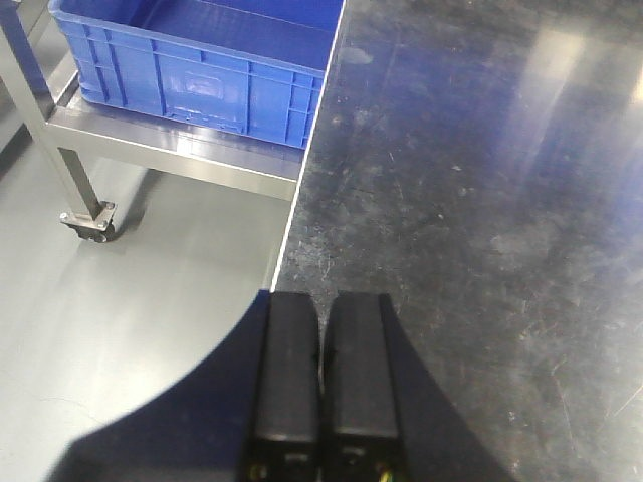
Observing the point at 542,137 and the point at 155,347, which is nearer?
the point at 542,137

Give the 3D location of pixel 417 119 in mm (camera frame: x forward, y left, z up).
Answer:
(337, -72, 67)

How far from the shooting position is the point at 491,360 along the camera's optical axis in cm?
25.1

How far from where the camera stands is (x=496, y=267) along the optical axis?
281 millimetres

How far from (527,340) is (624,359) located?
0.173 feet

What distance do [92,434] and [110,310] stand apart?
1.144 m

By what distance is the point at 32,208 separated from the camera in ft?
4.058

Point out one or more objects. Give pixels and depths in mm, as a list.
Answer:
- steel table [481,201]: 305 mm
- wheeled steel cart [151,141]: 812 mm
- blue crate [201,69]: 740 mm

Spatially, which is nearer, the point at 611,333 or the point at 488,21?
the point at 611,333

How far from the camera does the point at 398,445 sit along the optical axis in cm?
7.6

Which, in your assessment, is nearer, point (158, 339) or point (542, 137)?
point (542, 137)

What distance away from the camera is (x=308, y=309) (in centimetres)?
11.1

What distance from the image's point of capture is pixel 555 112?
1.183 feet

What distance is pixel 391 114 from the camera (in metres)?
0.336

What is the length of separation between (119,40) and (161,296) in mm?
622

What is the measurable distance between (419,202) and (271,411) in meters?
0.231

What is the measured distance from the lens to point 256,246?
125.7 centimetres

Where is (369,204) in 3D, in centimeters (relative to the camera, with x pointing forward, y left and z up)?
(29.3, -3.5, 0.9)
